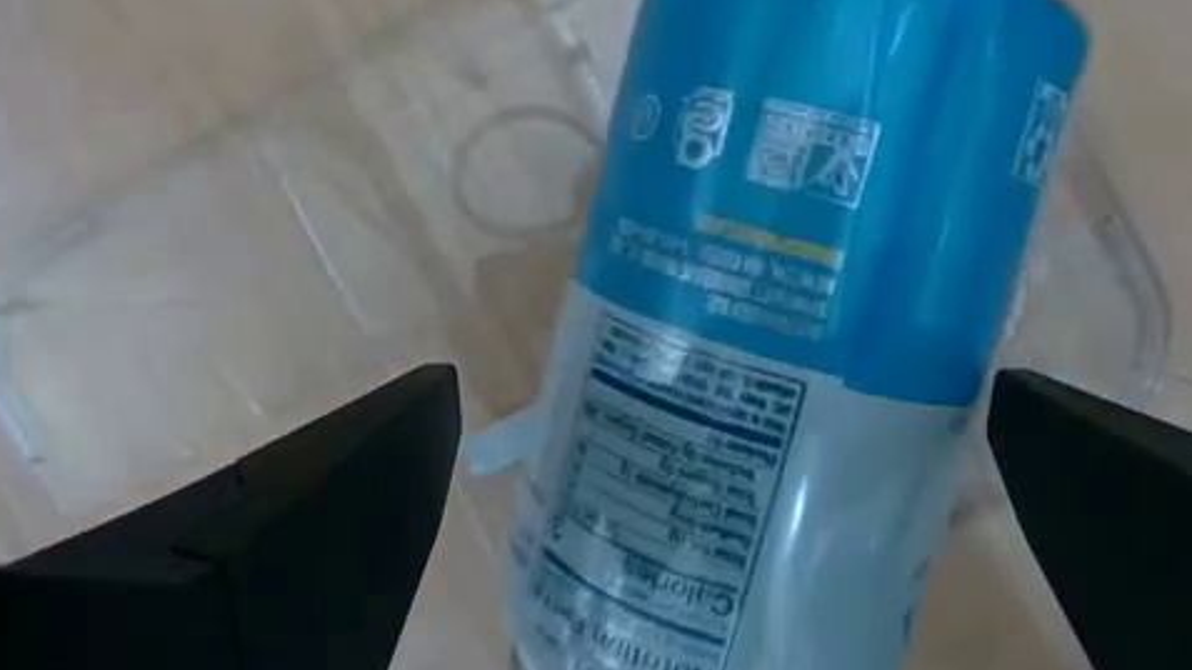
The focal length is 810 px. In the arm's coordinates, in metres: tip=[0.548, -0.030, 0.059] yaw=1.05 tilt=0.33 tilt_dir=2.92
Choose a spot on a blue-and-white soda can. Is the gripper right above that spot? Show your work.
Blue-and-white soda can: at (823, 221)
Going straight down, the gripper lands at: (733, 386)
Gap right in the image ~ 0.010 m
Gap up in the image ~ 0.022 m
Image right, in the arm's axes = (cos(yaw), sin(yaw)) = (cos(1.05), sin(1.05)) = (0.498, 0.867)
Image up, in the arm's axes = (-sin(yaw), cos(yaw)) = (-0.867, 0.498)
Move = gap right * image right + gap up * image up = 0.010 * (0.498, 0.867) + 0.022 * (-0.867, 0.498) = (-0.014, 0.020) m
New position = tip + move = (0.548, -0.030) + (-0.014, 0.020) = (0.534, -0.010) m
Length of the move = sqrt((-0.014)**2 + 0.020**2) = 0.024 m
Lined up (within 0.02 m)? 0.024 >= 0.02, so no
